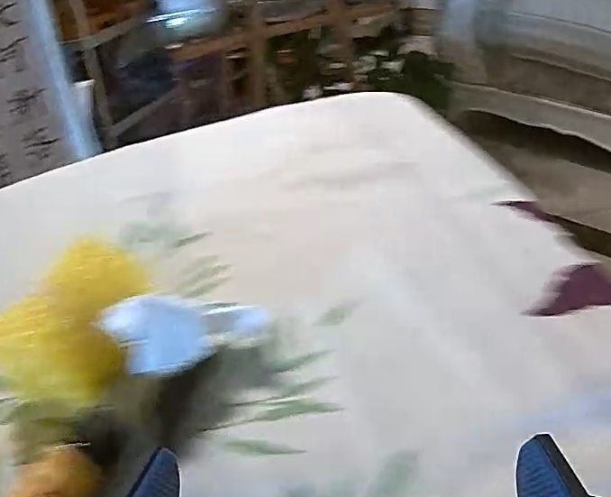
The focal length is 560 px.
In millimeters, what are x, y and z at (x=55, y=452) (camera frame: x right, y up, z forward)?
(-85, -65, 163)

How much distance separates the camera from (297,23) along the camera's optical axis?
117.6 centimetres

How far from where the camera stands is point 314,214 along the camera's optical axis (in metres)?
0.289

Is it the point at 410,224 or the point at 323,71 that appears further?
the point at 323,71

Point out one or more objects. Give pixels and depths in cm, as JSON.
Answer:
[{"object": "yellow crumpled wrapper", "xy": [60, 326], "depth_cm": 18.5}, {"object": "flowered tablecloth", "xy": [385, 209], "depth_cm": 28.4}, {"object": "white crumpled paper", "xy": [168, 335], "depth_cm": 19.2}]

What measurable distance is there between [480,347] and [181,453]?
11.8 centimetres

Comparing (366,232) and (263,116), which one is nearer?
(366,232)

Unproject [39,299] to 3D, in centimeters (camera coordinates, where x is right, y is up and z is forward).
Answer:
(-10.0, -1.7, 19.1)

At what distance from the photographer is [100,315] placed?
7.61 inches

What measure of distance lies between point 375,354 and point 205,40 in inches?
42.58

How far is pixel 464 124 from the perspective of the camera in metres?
1.720

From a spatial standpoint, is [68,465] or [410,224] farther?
[410,224]

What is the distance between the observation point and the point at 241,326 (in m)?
0.214

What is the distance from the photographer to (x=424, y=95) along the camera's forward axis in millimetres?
1413

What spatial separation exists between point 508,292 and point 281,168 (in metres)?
0.163

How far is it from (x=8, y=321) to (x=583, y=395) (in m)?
0.212

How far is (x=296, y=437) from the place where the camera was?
0.596 ft

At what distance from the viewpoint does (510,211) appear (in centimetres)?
26.9
